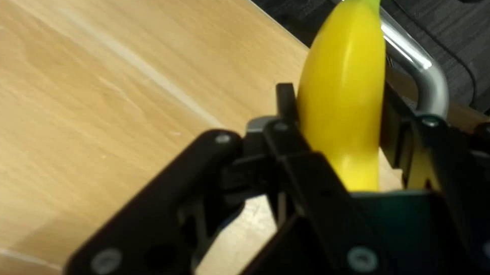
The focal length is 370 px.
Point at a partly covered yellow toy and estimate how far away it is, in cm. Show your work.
Position in the image: (343, 71)
Edge pixels: (302, 72), (384, 80)
Size in the image = sqrt((384 - 302)^2 + (80 - 72)^2) = 82 px
Physical size ≈ 3.4 cm
Distance = focal length * physical size / size in the image = 370 * 3.4 / 82 = 15.3 cm
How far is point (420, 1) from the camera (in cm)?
116.2
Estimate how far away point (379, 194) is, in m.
0.10
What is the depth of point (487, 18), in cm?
124.1
